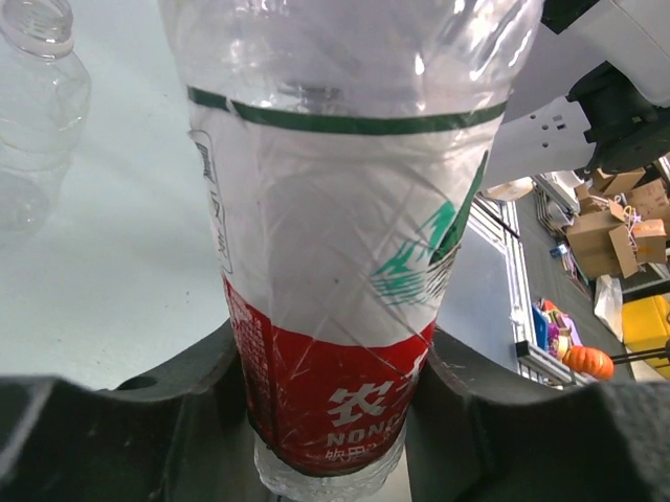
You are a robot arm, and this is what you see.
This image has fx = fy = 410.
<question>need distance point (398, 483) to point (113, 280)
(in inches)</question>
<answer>About 15.0in.</answer>
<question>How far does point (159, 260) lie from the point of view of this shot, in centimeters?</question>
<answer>Looks like 40.3cm.</answer>
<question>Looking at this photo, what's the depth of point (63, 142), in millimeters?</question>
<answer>It's about 387mm away.</answer>
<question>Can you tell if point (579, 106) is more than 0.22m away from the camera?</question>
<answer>yes</answer>
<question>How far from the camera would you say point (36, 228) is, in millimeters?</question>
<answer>The camera is 344mm from point (36, 228).</answer>
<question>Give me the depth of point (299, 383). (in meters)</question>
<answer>Its depth is about 0.076m.</answer>
